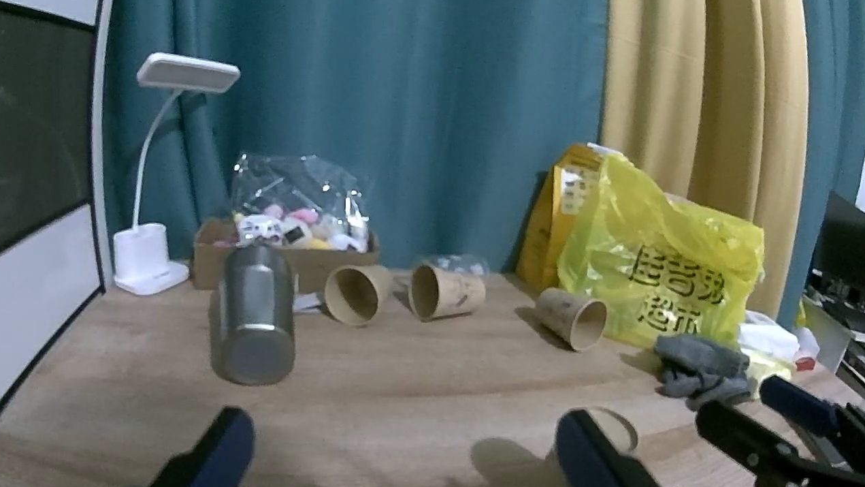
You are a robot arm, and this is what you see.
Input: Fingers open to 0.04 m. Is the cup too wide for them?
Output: Yep
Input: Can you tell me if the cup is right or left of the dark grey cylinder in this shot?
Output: Right
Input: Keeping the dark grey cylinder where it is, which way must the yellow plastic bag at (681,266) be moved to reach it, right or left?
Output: Left
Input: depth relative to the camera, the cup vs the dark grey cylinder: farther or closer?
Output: Farther
